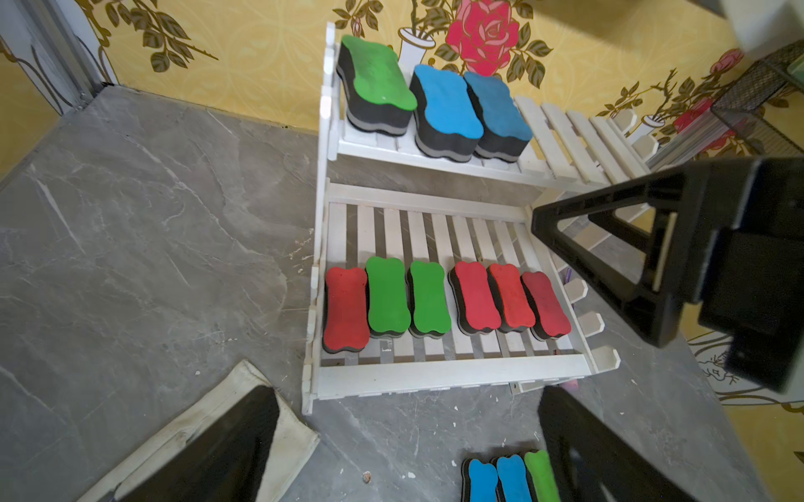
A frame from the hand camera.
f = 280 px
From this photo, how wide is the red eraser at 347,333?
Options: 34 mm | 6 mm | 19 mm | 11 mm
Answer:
34 mm
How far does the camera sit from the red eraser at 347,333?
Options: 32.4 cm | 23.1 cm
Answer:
23.1 cm
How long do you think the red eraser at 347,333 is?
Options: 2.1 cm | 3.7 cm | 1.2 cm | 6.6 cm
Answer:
6.6 cm
